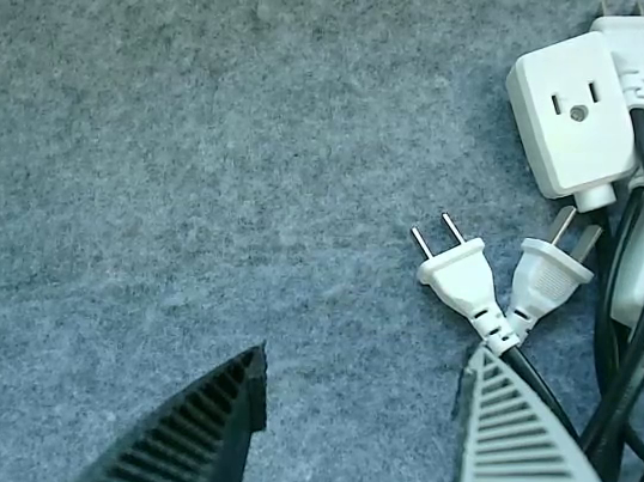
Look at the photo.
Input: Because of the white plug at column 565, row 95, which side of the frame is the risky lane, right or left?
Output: Right
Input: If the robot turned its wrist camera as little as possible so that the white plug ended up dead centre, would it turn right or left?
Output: Right
